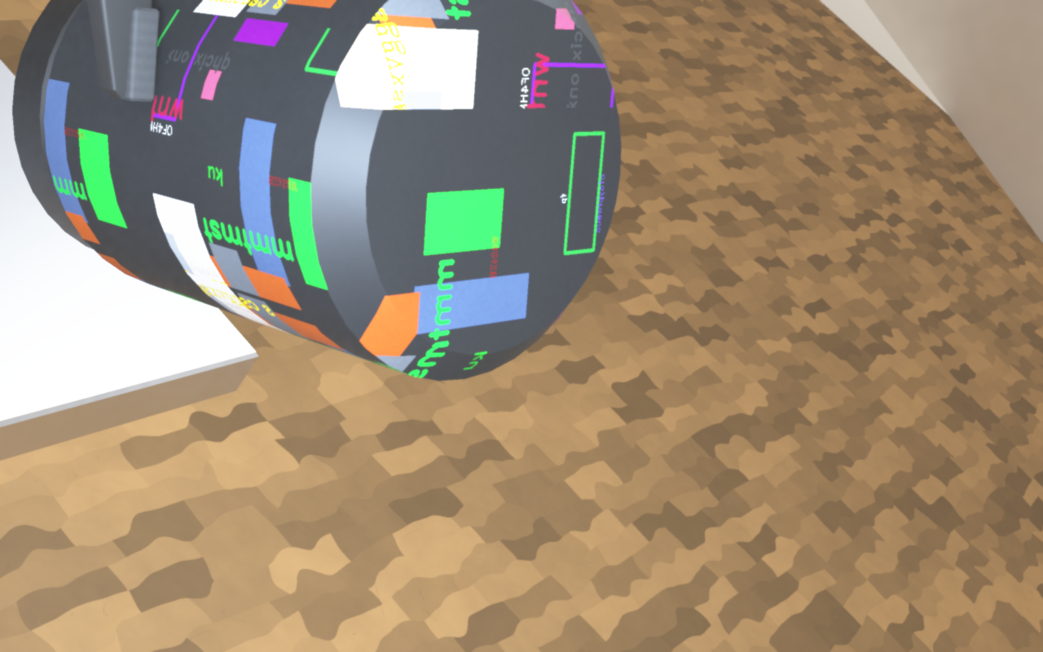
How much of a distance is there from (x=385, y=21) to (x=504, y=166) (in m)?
0.03

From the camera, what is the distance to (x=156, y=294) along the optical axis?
76.5 centimetres

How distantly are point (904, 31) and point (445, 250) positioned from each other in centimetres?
514.4

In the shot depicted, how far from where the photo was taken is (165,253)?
10.85 inches

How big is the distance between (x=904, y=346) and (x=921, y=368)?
0.207ft

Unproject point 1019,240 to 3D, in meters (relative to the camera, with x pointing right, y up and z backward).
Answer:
(1.386, 0.239, -4.221)

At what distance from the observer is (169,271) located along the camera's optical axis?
28.2cm

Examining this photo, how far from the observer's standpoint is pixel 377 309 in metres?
0.24

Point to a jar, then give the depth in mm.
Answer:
[340, 166], 233 mm

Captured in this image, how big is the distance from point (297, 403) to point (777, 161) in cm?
195.9

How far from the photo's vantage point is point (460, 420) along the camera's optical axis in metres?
2.04

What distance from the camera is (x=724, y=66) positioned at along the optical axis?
12.674 feet

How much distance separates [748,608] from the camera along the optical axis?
2093 mm

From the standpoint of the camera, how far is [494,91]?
24.9 cm

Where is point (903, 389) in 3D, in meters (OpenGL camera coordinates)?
(0.748, -0.124, -2.971)

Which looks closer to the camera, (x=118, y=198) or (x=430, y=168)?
(x=430, y=168)

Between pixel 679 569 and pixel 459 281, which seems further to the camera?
pixel 679 569

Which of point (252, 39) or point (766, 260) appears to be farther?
point (766, 260)
